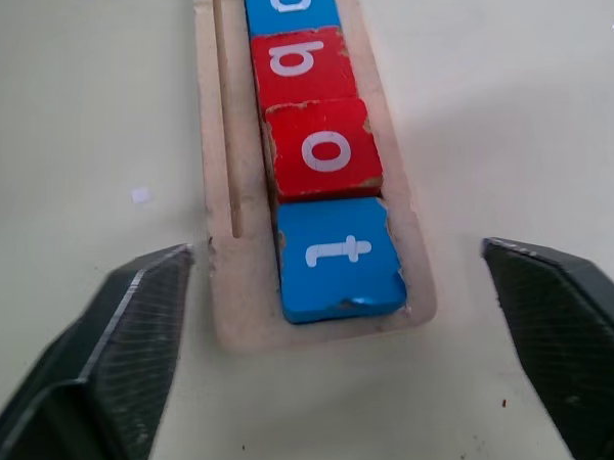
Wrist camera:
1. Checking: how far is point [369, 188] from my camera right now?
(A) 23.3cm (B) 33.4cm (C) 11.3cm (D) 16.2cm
(C) 11.3cm
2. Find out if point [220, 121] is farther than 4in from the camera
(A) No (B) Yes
(B) Yes
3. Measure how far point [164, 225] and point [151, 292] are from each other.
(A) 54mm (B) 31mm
(A) 54mm
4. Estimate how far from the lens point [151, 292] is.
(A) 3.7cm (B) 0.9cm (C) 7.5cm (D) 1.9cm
(C) 7.5cm
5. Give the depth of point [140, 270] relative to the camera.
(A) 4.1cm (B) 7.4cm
(B) 7.4cm
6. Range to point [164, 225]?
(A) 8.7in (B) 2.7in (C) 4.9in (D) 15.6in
(C) 4.9in
